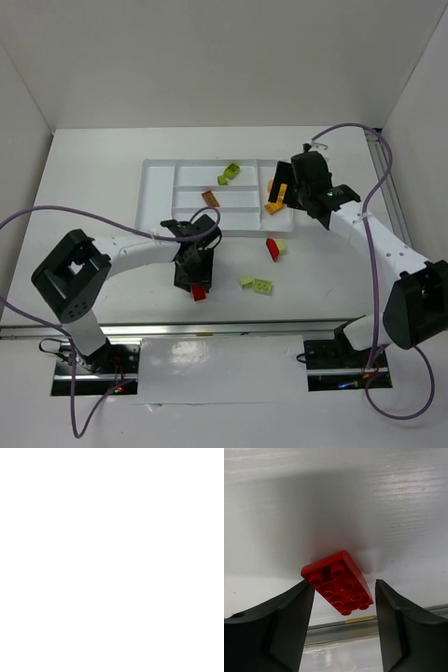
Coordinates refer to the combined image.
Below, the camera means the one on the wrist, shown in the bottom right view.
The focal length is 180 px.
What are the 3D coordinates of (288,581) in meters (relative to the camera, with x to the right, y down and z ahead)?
(-0.039, 0.018, 0.157)

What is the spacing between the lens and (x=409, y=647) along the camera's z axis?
0.059 metres

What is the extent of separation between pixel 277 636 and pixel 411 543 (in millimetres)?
110

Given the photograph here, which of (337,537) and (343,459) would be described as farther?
(337,537)

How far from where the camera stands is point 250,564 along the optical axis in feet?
0.460

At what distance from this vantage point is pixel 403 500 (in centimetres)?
11.1

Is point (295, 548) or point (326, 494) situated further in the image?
point (295, 548)

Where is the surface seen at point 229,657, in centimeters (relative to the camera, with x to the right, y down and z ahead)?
(-3.1, 2.9, 5.6)

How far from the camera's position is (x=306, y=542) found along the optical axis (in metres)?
0.129

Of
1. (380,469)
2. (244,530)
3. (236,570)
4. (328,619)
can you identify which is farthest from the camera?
(328,619)

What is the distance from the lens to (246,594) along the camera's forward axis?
165 millimetres

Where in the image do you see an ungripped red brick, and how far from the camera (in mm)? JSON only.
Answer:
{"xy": [338, 583], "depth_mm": 133}

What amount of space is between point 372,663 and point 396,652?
0.296 meters

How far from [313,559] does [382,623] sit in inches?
2.66

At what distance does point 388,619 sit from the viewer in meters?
0.090

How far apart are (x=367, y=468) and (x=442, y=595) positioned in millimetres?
164

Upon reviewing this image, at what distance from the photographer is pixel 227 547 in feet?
0.418

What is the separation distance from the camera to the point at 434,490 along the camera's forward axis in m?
0.107
